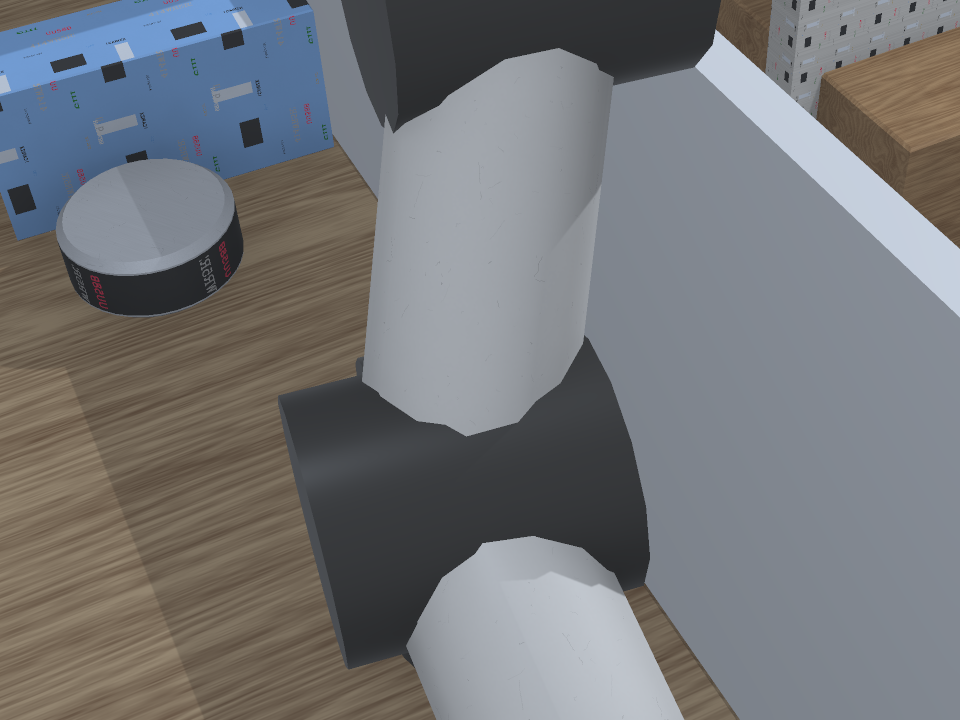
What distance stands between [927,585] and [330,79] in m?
0.670

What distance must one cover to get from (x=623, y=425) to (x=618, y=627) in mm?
40

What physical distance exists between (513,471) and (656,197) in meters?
0.360

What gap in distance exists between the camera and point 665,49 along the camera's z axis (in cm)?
29.4

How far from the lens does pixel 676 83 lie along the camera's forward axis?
0.582 meters

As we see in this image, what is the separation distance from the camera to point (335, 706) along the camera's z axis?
0.554 m

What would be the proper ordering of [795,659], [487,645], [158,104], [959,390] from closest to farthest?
[487,645] → [959,390] → [795,659] → [158,104]

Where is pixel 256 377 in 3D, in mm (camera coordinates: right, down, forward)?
(-101, 8, 678)

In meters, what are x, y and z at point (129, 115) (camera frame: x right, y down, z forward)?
(-0.171, -0.120, 0.734)

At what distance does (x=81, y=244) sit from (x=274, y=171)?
126 mm

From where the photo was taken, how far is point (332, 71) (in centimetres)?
106.9

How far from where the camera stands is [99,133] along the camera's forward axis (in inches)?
28.90

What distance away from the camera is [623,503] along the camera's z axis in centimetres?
29.9

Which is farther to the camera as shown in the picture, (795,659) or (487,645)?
(795,659)

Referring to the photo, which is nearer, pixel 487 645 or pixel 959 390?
pixel 487 645

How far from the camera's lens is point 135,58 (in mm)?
716

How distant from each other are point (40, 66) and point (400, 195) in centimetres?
47.4

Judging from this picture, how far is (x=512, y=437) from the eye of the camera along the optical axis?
297 mm

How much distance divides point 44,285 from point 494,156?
1.620ft

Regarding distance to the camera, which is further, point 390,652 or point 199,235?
point 199,235

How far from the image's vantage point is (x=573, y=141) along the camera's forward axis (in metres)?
0.292

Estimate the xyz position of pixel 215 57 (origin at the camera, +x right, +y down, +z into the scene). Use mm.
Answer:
(-129, -148, 733)

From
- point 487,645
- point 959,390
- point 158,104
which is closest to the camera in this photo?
point 487,645
